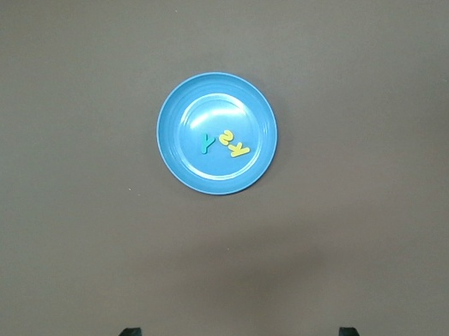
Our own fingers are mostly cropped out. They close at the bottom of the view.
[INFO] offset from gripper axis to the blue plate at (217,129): 6.7 centimetres left, 16.3 centimetres up.
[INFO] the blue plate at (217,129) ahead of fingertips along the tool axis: 41.4 centimetres.
